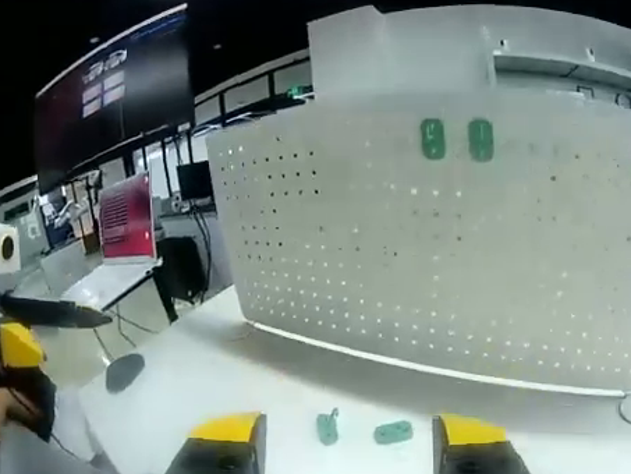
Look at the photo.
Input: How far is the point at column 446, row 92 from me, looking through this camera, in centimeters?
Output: It's 26.1 centimeters away.
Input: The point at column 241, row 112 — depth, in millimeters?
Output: I'd say 4419 millimeters.
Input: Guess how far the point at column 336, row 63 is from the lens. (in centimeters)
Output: I'd say 264.7 centimeters.
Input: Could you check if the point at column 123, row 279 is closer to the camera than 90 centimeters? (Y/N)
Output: Y
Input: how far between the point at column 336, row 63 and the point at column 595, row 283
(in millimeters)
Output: Estimated: 3045 millimeters.
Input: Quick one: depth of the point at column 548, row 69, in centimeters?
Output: About 147.8 centimeters from the camera.
